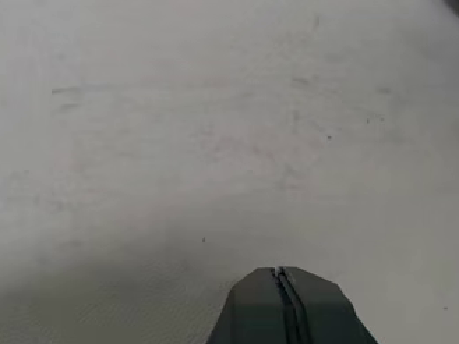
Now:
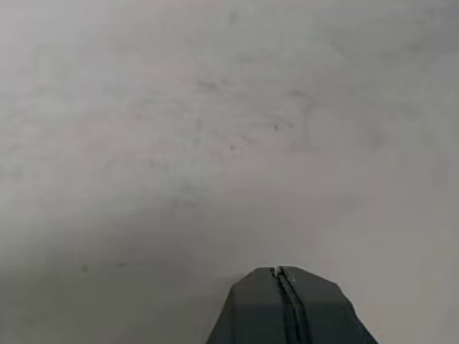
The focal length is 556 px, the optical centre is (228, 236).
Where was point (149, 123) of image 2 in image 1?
[248, 113]
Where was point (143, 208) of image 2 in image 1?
[249, 189]
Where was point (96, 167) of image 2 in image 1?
[203, 152]
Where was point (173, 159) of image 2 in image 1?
[274, 146]
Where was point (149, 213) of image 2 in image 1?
[256, 194]
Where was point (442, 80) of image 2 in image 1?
out of view
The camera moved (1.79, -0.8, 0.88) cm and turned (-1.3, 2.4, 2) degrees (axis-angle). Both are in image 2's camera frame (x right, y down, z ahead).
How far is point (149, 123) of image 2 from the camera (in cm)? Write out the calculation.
Same point in image 1: (248, 113)
Lens distortion: small
Without the rotation = (248, 113) rotated by (1.3, -2.4, -2) degrees = (220, 100)
Shift in x = 220 - 149 = 71 px
Pixels from centre = 220 - 228 = -8 px
Depth = (focal length * move right - pixels from centre * move ahead) / shift = (556 * 1.79 - (-8) * 0.88) / 71 = (995.24 - (-7.04)) / 71 = 1002.28 / 71 = 14.1 cm
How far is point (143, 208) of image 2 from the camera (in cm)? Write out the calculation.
Same point in image 1: (249, 189)
Lens distortion: small
Without the rotation = (249, 189) rotated by (1.3, -2.4, -2) degrees = (224, 176)
Shift in x = 224 - 143 = 81 px
Pixels from centre = 224 - 228 = -4 px
Depth = (focal length * move right - pixels from centre * move ahead) / shift = (556 * 1.79 - (-4) * 0.88) / 81 = (995.24 - (-3.52)) / 81 = 998.76 / 81 = 12.3 cm
